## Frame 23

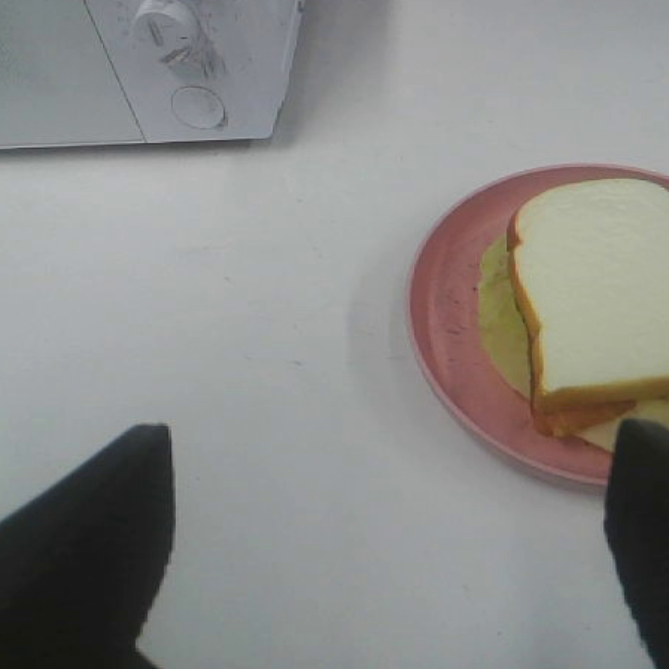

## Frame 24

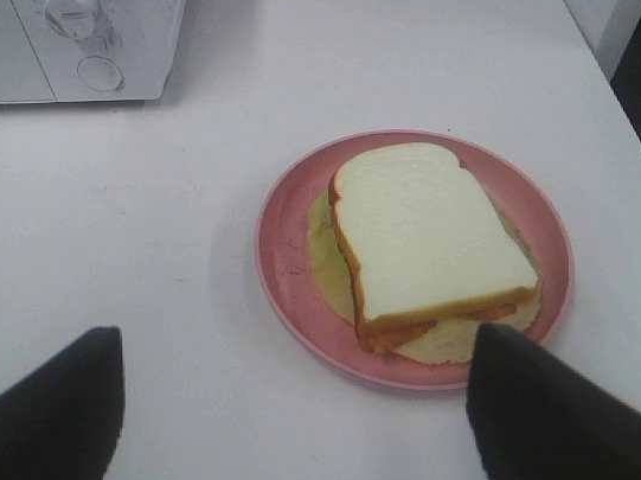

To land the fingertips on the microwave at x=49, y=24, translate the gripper 182mm left, 45mm up and 384mm forward.
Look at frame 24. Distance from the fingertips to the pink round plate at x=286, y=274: 292mm.
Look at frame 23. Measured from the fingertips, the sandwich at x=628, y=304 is 275mm away.
